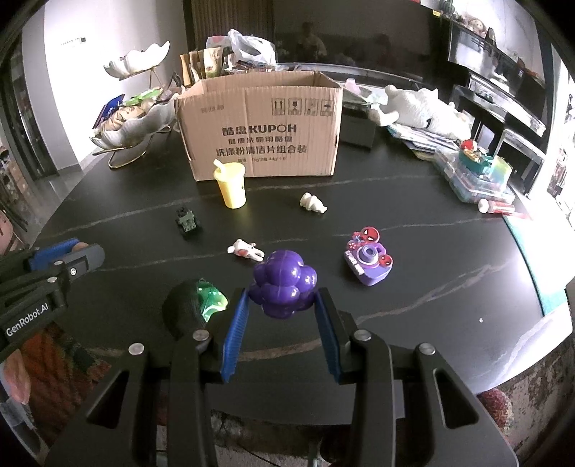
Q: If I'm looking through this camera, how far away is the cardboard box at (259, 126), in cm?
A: Roughly 27.6 cm.
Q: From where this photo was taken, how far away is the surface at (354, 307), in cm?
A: Roughly 20.8 cm.
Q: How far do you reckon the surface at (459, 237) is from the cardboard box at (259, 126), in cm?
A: Roughly 34.0 cm.
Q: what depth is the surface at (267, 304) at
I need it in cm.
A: Roughly 11.0 cm.
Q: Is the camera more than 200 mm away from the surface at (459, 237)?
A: Yep.
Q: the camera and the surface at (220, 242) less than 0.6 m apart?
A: Yep.
